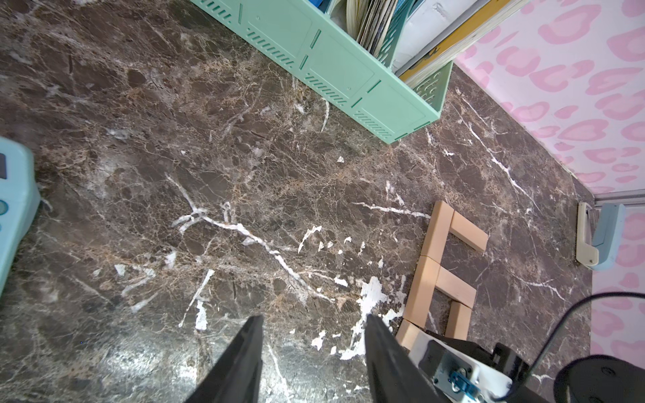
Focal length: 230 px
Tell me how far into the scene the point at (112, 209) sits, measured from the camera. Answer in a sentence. The depth is 20.7 centimetres.
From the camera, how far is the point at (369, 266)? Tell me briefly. About 30.8 centimetres.
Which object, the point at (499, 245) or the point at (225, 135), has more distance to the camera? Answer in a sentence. My answer is the point at (499, 245).
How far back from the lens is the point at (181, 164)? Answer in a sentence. That's 23.3 centimetres.
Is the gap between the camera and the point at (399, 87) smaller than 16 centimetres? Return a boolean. False
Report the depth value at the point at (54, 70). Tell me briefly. 20.2 centimetres, roughly.
